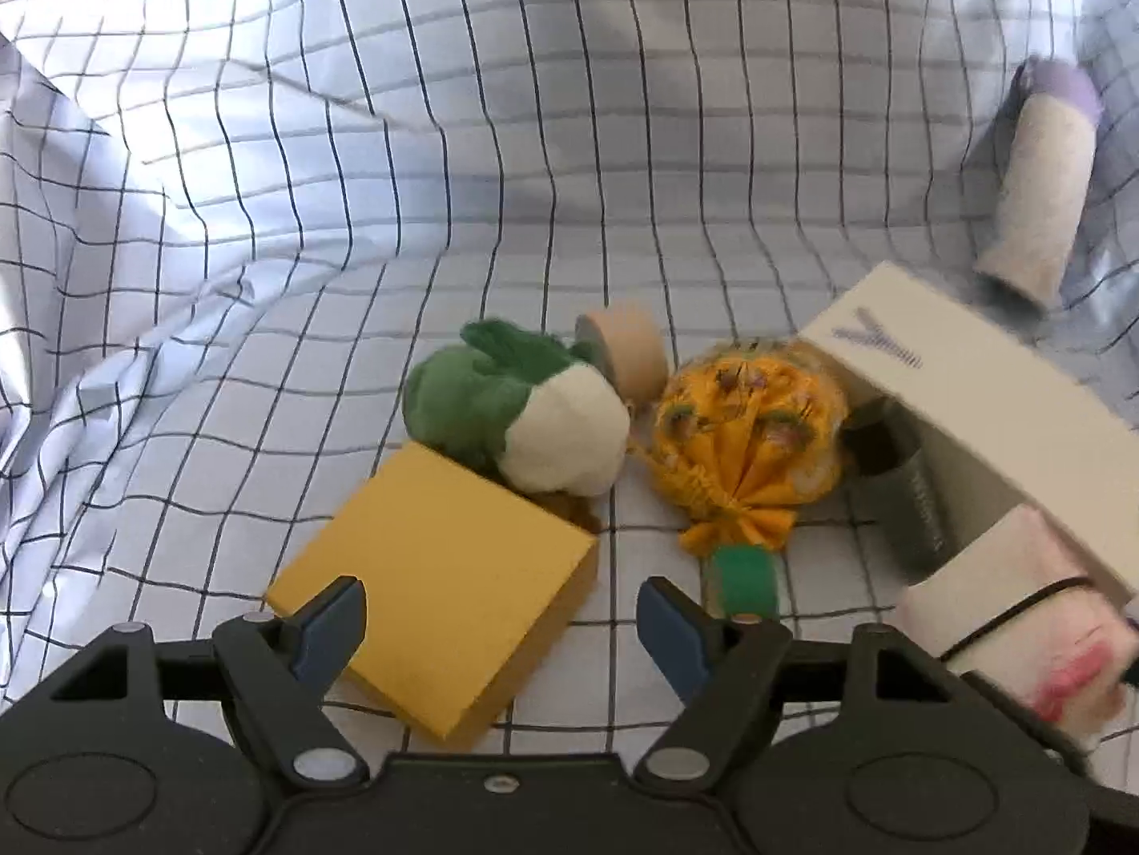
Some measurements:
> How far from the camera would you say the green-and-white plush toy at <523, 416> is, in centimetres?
20.7
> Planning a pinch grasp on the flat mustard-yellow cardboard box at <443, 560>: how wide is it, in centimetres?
8.7
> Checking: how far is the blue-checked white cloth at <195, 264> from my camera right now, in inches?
13.9
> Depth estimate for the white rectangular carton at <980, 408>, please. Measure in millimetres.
175
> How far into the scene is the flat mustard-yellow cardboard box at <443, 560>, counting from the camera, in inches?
7.6
